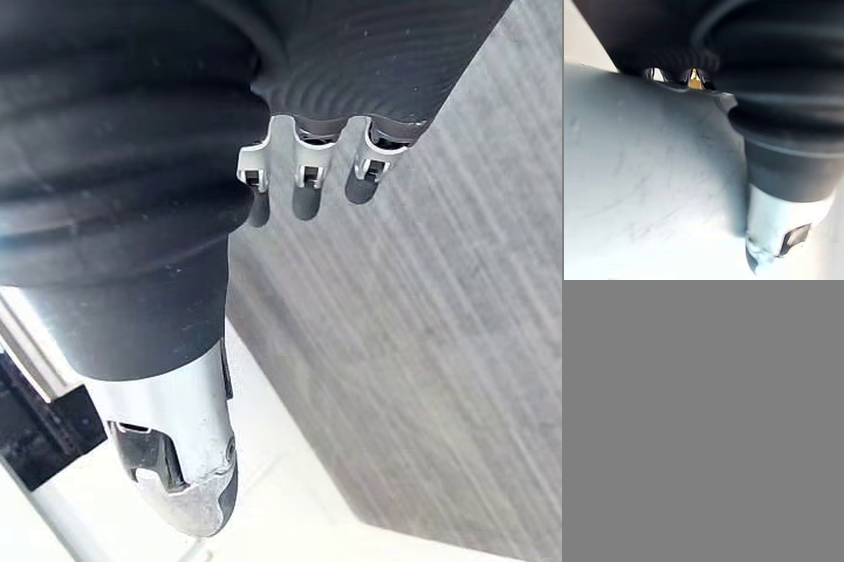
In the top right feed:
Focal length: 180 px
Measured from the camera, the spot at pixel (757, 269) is 7.4 cm away.
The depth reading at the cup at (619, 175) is 6.5 cm.
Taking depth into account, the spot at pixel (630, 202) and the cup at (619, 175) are 1.0 cm apart.
